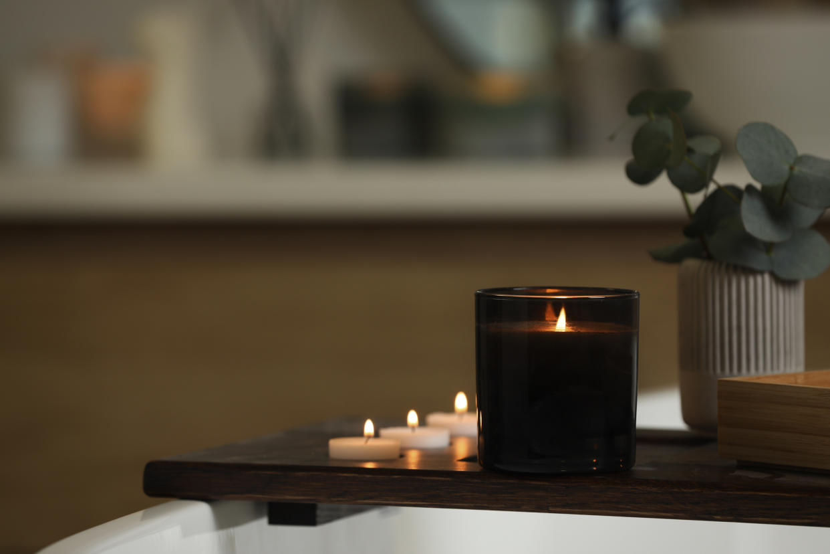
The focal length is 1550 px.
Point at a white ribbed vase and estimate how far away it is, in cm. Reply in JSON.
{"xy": [733, 332], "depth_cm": 93.1}
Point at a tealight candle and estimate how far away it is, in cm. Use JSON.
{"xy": [364, 446], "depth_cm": 84.7}
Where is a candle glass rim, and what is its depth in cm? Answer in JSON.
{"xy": [557, 293], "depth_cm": 86.3}
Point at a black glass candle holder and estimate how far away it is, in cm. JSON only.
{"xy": [557, 378], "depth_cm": 80.0}
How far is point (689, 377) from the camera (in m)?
0.94
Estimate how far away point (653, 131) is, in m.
0.94
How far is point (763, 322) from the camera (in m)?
0.93
